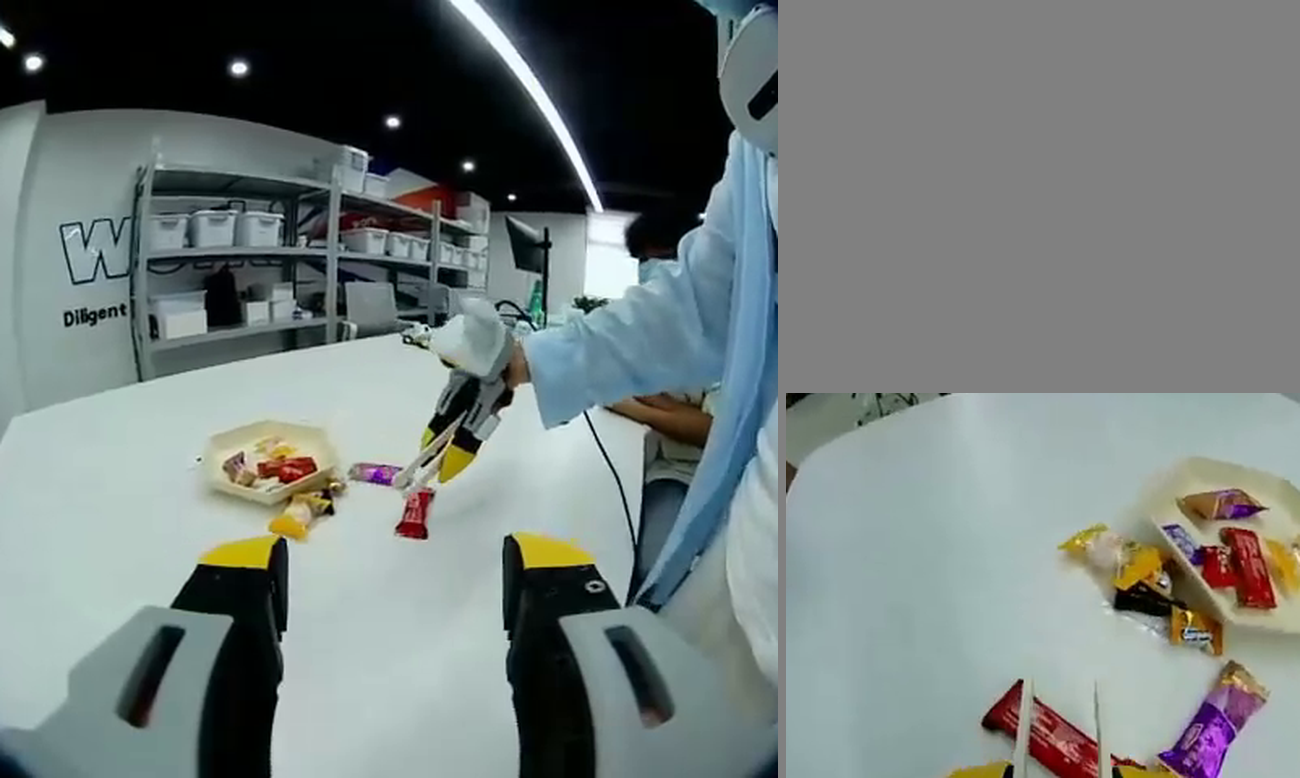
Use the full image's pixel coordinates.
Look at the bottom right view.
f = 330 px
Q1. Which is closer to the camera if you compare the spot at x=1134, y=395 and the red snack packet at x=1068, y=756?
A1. the red snack packet at x=1068, y=756

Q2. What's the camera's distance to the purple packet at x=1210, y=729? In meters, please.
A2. 0.149 meters

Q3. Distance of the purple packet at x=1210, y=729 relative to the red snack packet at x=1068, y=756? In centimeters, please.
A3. 8.0 centimeters

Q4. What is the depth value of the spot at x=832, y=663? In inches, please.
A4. 8.2 inches

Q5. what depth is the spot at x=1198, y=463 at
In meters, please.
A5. 0.286 meters

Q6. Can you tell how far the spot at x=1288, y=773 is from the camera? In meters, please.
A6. 0.136 meters

